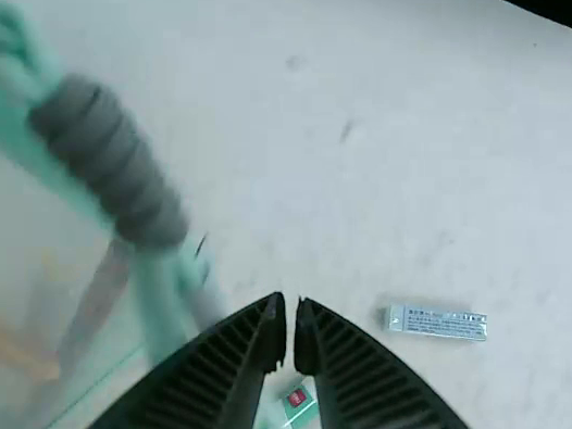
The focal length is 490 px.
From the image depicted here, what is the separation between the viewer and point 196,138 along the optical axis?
33.6 cm

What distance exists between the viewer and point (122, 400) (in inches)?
3.54

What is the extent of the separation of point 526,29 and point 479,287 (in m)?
0.20

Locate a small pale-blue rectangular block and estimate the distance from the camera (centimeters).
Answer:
(435,323), 30.2 centimeters

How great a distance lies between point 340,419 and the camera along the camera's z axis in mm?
87

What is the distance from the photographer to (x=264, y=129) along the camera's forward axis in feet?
1.11

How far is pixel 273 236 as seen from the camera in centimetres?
31.9

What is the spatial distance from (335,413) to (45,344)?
10.30 inches

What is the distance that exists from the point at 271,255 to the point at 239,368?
0.21 m

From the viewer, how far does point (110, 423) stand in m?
0.08

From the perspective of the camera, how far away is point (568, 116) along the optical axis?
0.35 metres

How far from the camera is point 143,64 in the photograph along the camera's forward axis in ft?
1.15

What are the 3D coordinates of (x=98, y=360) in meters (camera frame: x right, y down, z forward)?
(-0.111, 0.087, 0.297)

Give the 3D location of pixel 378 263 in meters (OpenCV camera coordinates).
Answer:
(0.061, 0.032, 0.316)

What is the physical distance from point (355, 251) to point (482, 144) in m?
0.12
